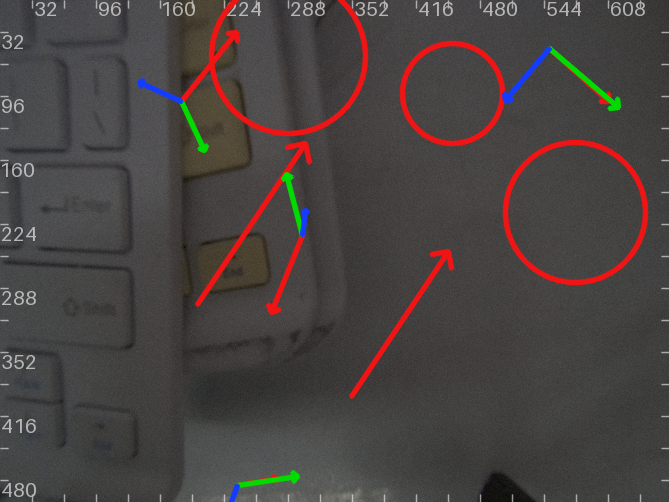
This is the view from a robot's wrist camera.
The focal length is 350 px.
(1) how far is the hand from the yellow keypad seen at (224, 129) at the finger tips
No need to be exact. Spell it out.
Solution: nine centimetres
